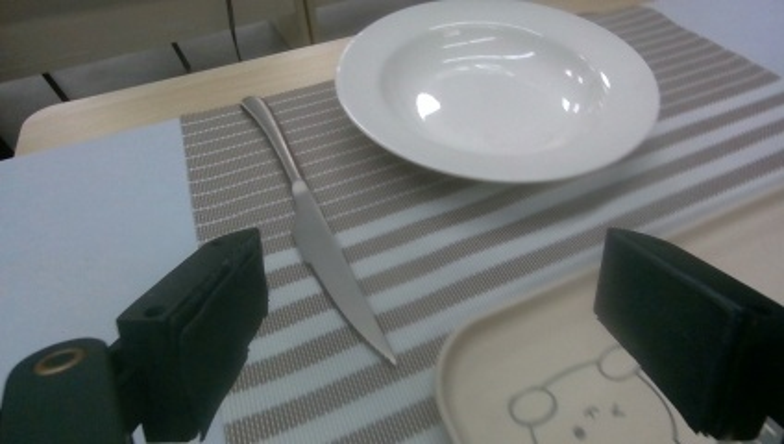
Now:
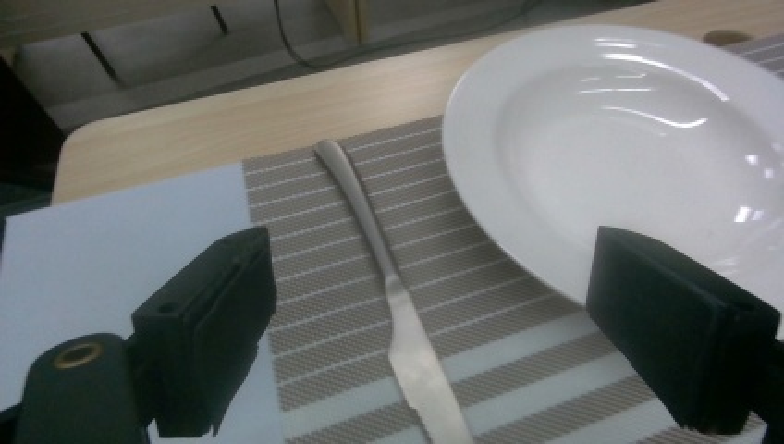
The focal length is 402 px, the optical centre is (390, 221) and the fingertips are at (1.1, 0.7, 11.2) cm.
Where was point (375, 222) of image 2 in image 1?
[288, 150]
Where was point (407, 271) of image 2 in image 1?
[312, 179]
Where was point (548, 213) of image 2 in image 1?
[427, 130]
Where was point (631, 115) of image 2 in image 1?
[481, 58]
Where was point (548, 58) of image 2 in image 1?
[417, 25]
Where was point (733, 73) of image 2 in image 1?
[544, 17]
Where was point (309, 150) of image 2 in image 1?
[237, 106]
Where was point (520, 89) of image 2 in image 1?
[399, 49]
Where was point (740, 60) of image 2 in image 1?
[549, 6]
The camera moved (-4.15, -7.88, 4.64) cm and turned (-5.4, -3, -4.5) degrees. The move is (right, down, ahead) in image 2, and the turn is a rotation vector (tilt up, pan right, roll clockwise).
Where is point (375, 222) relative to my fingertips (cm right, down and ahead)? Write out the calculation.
Same point in image 1: (288, 150)
Lens distortion: small
Without the rotation = (288, 150) rotated by (5.4, 3, 4.5) degrees = (316, 104)
Shift in y = 104 - 222 = -118 px
Pixels from centre = 104 - 221 = -117 px
Depth = (focal length × move down - pixels from centre × move ahead) / shift = (402 × (-7.88) - (-117) × 4.64) / (-118) = (-3167.76 - (-542.88)) / (-118) = -2624.88 / (-118) = 22.2 cm
Right of the camera = (x - centre x) × depth / focal length = (375 - 390) × 22.2 / 402 = -0.8 cm
Down from the camera = (y - centre y) × depth / focal length = (222 - 221) × 22.2 / 402 = 0.1 cm
From the fingertips = (right, down, depth) - fingertips = (-0.8, 0.1, 22.2) - (1.1, 0.7, 11.2) = (-1.9, -0.6, 11.0) cm
Between the fingers? no
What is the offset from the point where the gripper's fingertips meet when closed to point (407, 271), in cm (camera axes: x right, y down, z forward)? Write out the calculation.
Same point in image 1: (312, 179)
Lens distortion: small
Without the rotation = (312, 179) rotated by (5.4, 3, 4.5) degrees = (338, 136)
Shift in y = 136 - 271 = -135 px
Pixels from centre = 136 - 221 = -85 px
Depth = (focal length × move down - pixels from centre × move ahead) / shift = (402 × (-7.88) - (-85) × 4.64) / (-135) = (-3167.76 - (-394.4)) / (-135) = -2773.36 / (-135) = 20.5 cm
Right of the camera = (x - centre x) × depth / focal length = (407 - 390) × 20.5 / 402 = 0.9 cm
Down from the camera = (y - centre y) × depth / focal length = (271 - 221) × 20.5 / 402 = 2.5 cm
From the fingertips = (right, down, depth) - fingertips = (0.9, 2.5, 20.5) - (1.1, 0.7, 11.2) = (-0.2, 1.8, 9.3) cm
Between the fingers? no
